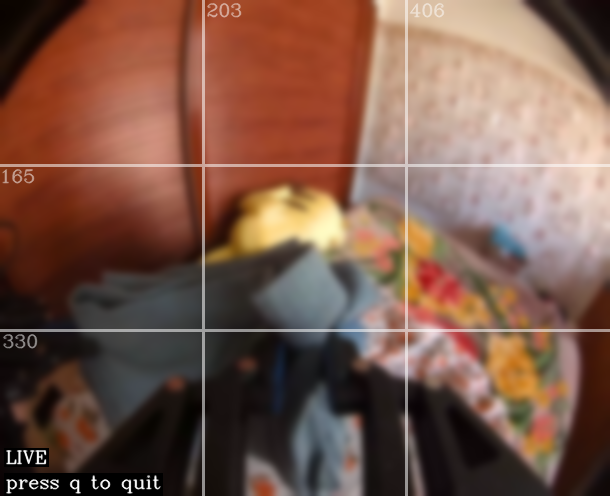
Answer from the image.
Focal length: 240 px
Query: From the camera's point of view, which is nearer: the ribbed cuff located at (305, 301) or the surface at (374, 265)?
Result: the ribbed cuff located at (305, 301)
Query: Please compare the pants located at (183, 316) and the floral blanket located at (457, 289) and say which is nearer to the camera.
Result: the pants
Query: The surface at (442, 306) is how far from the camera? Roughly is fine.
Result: 24 inches
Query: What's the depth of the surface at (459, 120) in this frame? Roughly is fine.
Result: 42 inches
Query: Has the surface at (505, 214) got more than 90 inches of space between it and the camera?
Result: no
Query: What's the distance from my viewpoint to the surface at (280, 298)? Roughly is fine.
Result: 4 inches
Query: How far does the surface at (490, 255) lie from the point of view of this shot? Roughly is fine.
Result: 44 inches
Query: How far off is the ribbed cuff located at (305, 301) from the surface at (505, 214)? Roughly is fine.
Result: 66 inches
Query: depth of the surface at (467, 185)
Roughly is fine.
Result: 49 inches
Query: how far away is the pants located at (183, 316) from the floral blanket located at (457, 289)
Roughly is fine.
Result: 32 inches
